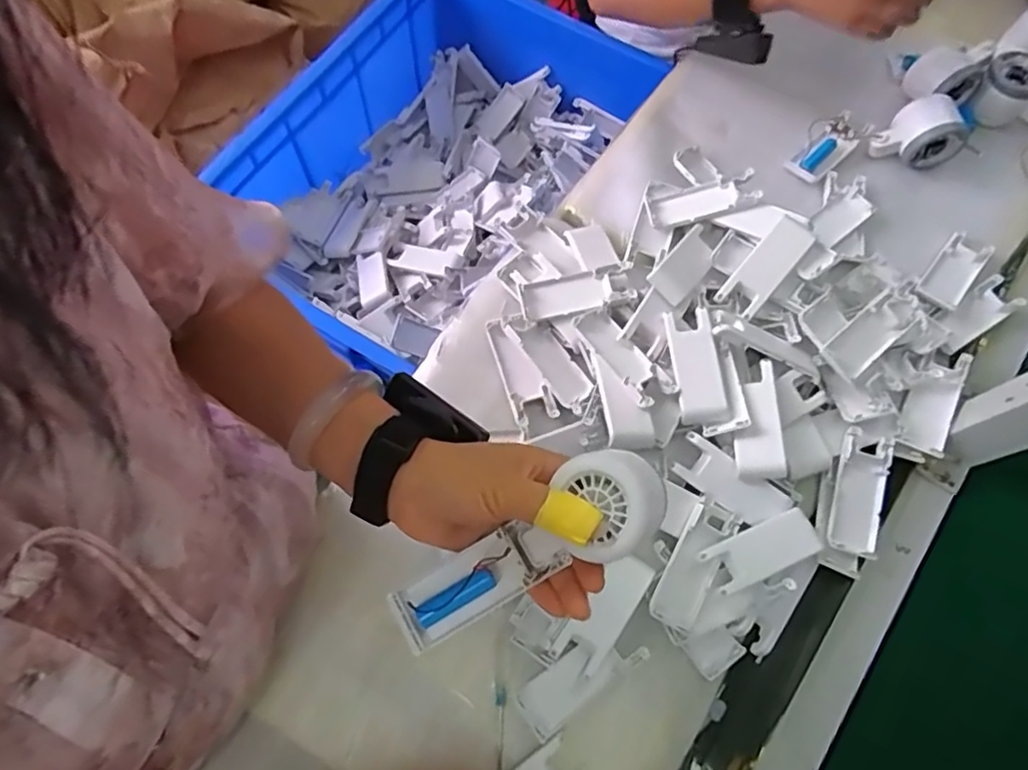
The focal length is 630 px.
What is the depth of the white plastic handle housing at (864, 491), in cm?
53.5
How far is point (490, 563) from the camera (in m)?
0.34
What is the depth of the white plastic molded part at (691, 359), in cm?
54.4
